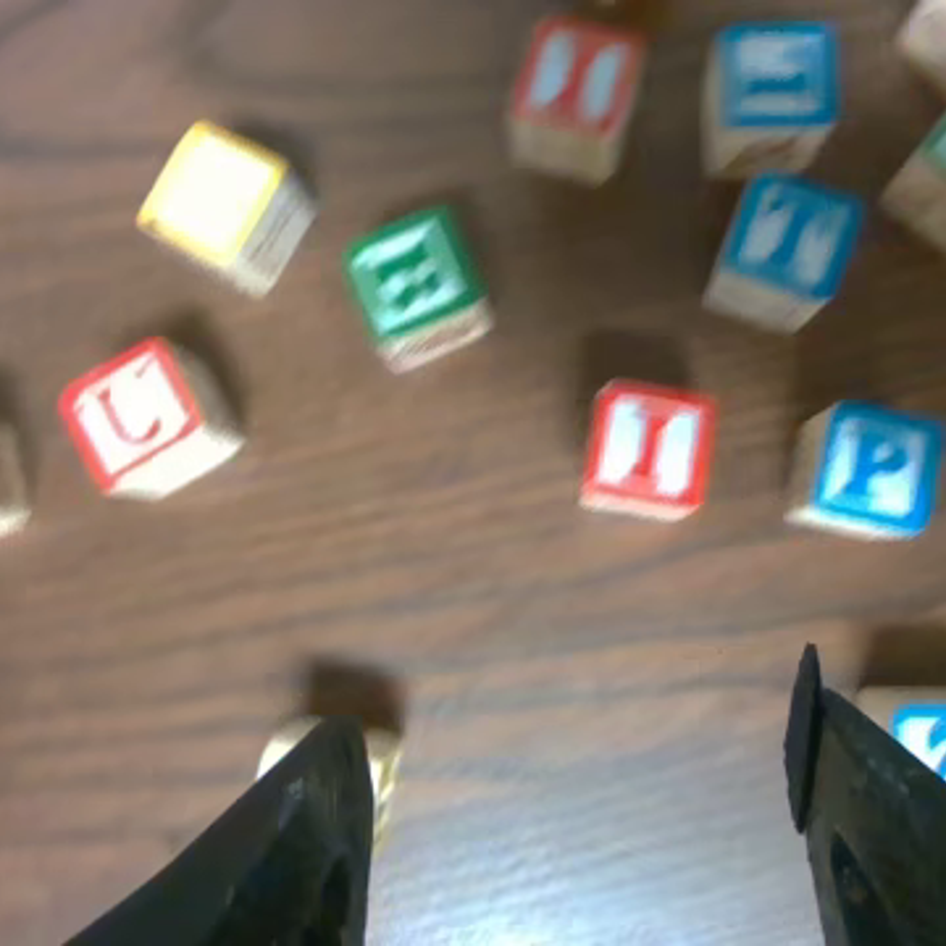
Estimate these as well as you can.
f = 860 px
Would cropping away the left half of the photo leave the blue-lettered cube seen at (x=792, y=237) in it?
[A] yes
[B] no
A
If an object sitting exactly at the photo's centre swapped places with the blue-lettered cube seen at (x=792, y=237), which way would that object move, left or right?
[A] left
[B] right
B
Going by the picture, should the red-edged cube seen at (x=653, y=424) be shifted left or right to make it less off-centre?
[A] right
[B] left
B
